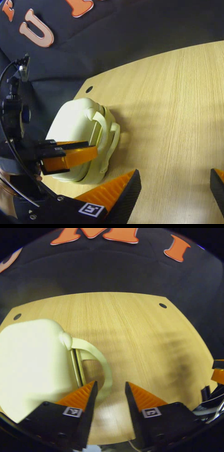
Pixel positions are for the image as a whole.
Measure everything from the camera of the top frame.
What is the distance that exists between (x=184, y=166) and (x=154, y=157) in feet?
0.275

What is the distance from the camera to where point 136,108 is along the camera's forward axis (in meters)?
0.501

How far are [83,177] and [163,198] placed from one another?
195 millimetres

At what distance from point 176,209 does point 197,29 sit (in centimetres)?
67.1

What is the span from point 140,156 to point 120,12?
57.4 centimetres

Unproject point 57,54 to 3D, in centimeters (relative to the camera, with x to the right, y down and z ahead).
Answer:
(-35.5, -35.7, 77.7)

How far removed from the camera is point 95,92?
791 millimetres

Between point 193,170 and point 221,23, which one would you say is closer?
point 193,170

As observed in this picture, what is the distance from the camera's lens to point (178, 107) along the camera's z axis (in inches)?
15.16

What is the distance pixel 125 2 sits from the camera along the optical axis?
411 millimetres

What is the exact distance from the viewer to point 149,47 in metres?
0.602

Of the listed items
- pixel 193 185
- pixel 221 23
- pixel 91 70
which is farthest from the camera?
pixel 91 70

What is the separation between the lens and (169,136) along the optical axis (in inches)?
13.81

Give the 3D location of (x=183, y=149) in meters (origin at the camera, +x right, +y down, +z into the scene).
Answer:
(0.159, 0.101, 0.304)

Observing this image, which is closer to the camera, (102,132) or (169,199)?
(169,199)

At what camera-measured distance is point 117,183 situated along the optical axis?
0.412 ft

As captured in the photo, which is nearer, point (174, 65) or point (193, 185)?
point (193, 185)

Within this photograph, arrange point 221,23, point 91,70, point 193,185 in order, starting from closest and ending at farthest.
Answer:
point 193,185 → point 221,23 → point 91,70

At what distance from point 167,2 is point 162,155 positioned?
56.0 centimetres

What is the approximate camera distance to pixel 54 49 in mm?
736

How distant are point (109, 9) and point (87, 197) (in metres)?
0.626

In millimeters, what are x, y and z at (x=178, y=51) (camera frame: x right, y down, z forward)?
(269, -310, 557)

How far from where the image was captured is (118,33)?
0.569m
